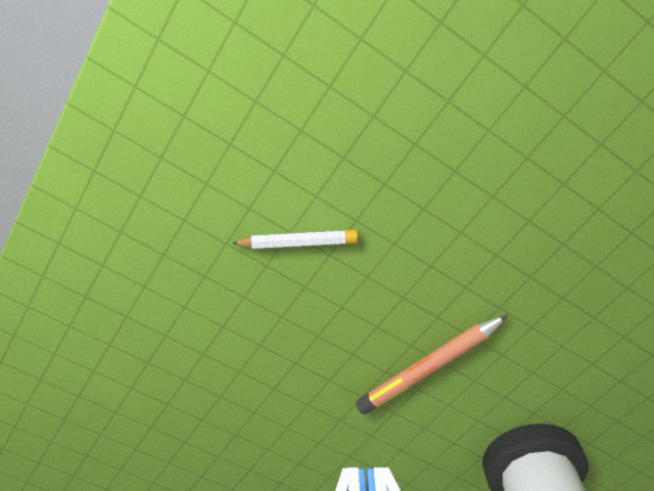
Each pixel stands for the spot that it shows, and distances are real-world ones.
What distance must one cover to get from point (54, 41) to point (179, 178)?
1.048 m

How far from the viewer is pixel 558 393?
0.473 m

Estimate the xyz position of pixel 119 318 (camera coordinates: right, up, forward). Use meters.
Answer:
(-0.164, -0.058, 0.437)

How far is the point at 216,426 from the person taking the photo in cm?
49.5

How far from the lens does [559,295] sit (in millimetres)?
424

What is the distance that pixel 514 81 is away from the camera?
345mm

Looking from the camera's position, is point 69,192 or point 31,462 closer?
point 69,192

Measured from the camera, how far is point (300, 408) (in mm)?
484

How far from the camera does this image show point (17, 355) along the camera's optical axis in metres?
0.456

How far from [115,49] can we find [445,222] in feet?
0.798

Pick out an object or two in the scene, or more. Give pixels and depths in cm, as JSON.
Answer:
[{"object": "marker", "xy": [428, 364], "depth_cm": 44.2}, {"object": "pencil", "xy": [299, 239], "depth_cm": 39.1}]

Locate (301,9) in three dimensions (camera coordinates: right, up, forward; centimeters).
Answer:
(-1.5, 13.9, 32.6)

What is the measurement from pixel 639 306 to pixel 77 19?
1212 millimetres

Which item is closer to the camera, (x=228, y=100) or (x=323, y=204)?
(x=228, y=100)

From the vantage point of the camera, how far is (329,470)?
52.2cm

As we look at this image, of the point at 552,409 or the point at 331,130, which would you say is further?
the point at 552,409

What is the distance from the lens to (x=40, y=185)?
0.382 m

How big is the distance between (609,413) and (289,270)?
0.312 m
